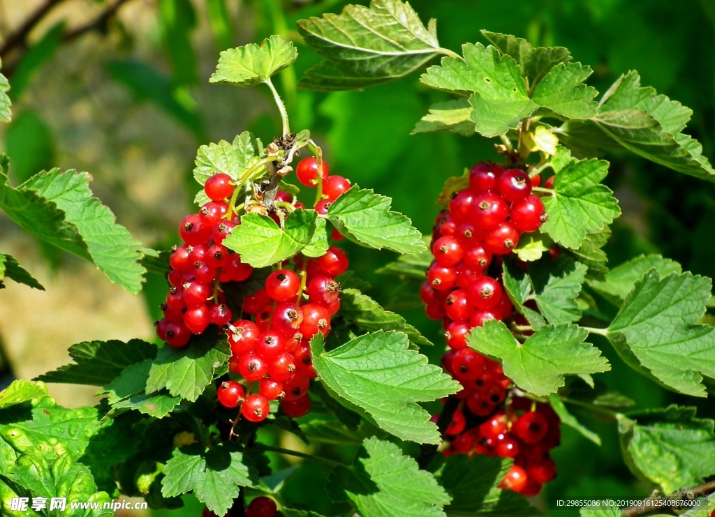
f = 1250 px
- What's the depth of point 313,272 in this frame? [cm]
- 39.8 cm.
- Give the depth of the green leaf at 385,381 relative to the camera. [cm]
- 38.5 cm.
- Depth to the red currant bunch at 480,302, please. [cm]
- 41.4 cm.
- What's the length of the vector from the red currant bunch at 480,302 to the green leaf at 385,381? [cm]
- 4.9 cm.
